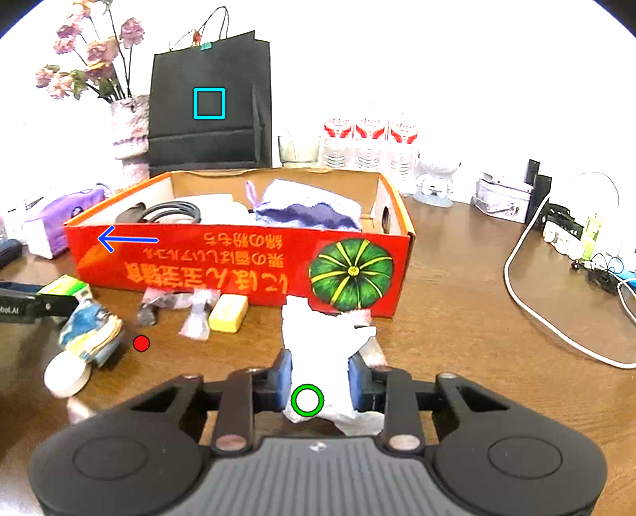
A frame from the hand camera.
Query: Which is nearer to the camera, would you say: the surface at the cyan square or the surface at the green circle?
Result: The surface at the green circle
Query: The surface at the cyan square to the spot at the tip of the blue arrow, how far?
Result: 15.4 inches
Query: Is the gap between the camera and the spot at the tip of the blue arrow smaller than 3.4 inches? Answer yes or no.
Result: No
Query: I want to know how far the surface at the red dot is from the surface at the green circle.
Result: 5.9 inches
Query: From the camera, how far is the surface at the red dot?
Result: 7.5 inches
